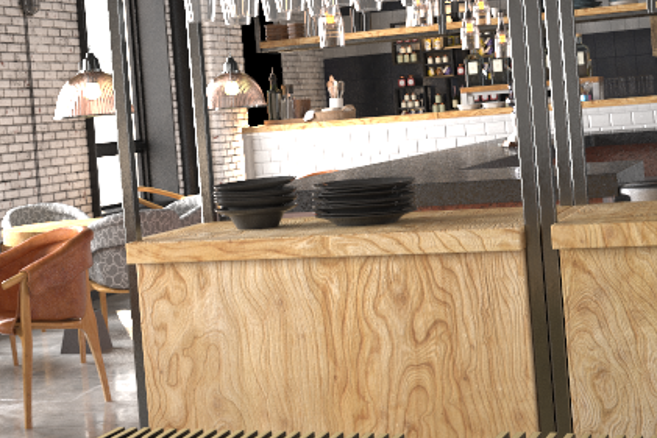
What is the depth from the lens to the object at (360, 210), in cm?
408.5
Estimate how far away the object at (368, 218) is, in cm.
408.6
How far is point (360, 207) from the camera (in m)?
4.064
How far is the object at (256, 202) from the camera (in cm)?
424.6
